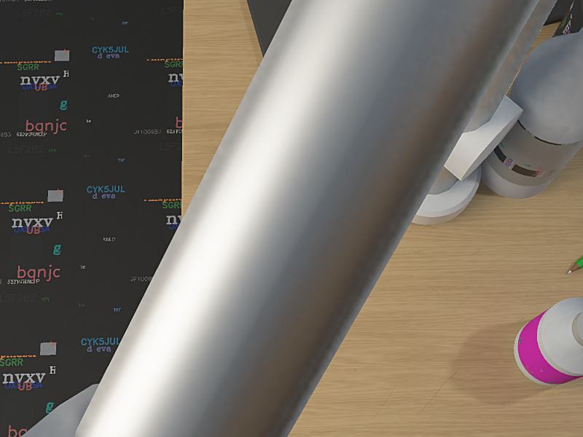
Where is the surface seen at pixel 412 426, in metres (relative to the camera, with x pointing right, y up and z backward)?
(0.106, -0.183, -0.829)

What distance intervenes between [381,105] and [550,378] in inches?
24.94

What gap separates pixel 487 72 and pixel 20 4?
158.5 centimetres

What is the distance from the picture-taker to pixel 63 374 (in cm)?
150.5

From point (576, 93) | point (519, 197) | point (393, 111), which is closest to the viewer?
point (393, 111)

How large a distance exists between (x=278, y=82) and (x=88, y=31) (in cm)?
151.3

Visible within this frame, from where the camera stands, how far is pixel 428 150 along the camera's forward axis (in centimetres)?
22.8

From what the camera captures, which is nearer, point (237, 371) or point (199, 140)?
point (237, 371)

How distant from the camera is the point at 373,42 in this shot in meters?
0.21

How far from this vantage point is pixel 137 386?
247 mm

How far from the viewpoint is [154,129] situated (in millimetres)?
1617

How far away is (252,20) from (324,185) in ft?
2.40

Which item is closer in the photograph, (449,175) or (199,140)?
(449,175)

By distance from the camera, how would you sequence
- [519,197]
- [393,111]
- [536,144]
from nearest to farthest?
1. [393,111]
2. [536,144]
3. [519,197]

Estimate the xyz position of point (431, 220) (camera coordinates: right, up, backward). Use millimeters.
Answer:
(128, -2, -859)

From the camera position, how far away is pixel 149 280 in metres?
1.55

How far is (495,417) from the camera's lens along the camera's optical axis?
2.727 feet

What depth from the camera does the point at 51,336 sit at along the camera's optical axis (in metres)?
1.52

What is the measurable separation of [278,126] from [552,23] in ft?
2.53

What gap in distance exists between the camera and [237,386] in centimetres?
24.0

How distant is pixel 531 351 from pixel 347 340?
162 mm

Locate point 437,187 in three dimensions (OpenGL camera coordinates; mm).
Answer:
(128, 27, -829)
